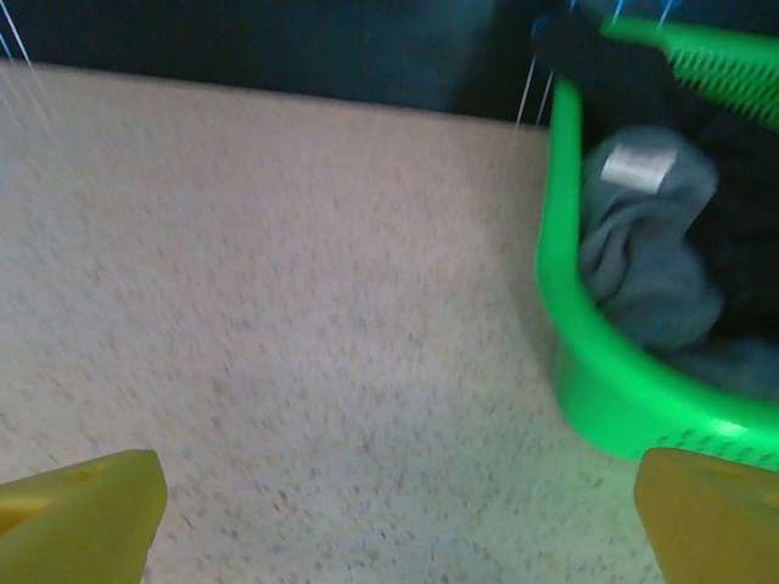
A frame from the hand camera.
### pointing at the black cloth at (626, 82): required horizontal and vertical move
(Unit: inches) Use a full sentence.
Depth aside, aligning with the black cloth at (626, 82) needs a move of 5.3 inches right and 2.5 inches up.

### Along the approach direction, how far must the gripper still advance to reach the black cloth at (626, 82)? (Unit: inches) Use a full sentence.
Counting only the direction the gripper points, the black cloth at (626, 82) is ahead of the jaw tips by 9.3 inches.

### Give the lateral move that would center the gripper on the green basket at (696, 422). (Unit: inches) Use a full sentence.
In the left-right direction, the green basket is displaced from the claw by 3.6 inches right.

### How much approach distance remains between the fingertips and the green basket? (Unit: inches) Use a full sentence.
In the gripper's forward direction, the gap from the tips to the green basket measures 1.8 inches.

